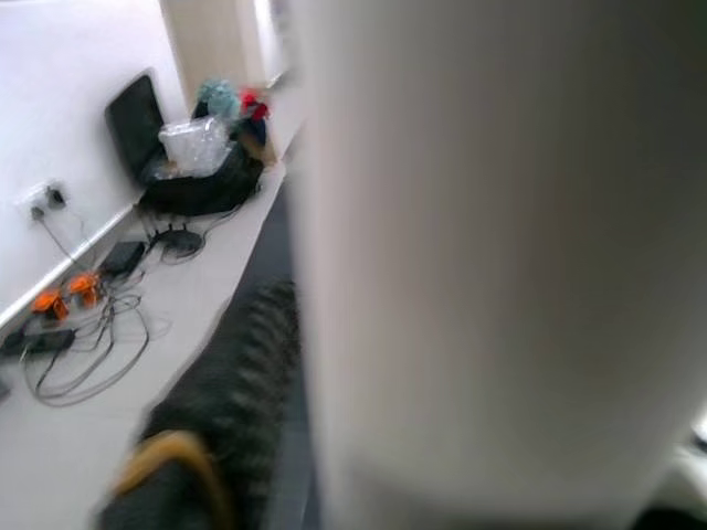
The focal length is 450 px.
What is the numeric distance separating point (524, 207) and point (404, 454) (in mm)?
37

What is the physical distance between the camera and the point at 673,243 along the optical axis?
0.049 meters

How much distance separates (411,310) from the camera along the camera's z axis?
0.177ft

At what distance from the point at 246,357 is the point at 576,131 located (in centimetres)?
5.8

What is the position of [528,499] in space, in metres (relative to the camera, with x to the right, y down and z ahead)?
(0.024, 0.033, 0.061)

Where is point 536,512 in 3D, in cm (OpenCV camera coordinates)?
(2.5, 3.6, 6.3)

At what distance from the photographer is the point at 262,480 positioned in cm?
6.7

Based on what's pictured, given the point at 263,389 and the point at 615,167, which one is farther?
the point at 263,389

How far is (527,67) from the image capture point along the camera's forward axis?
0.045 meters

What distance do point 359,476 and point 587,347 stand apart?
37 millimetres

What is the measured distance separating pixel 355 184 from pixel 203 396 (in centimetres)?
4.1

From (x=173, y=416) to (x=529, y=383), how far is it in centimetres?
5.0

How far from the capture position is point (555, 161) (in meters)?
0.047

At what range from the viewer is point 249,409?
6.9cm

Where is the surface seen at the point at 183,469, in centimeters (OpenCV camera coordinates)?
(-2.3, 2.8, 6.0)

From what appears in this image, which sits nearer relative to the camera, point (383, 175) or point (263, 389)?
point (383, 175)

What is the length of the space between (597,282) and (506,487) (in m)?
0.031

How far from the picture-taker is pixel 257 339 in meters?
0.077

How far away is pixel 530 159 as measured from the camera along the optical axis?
0.155 ft

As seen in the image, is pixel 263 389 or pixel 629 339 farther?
pixel 263 389

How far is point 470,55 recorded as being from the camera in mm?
46
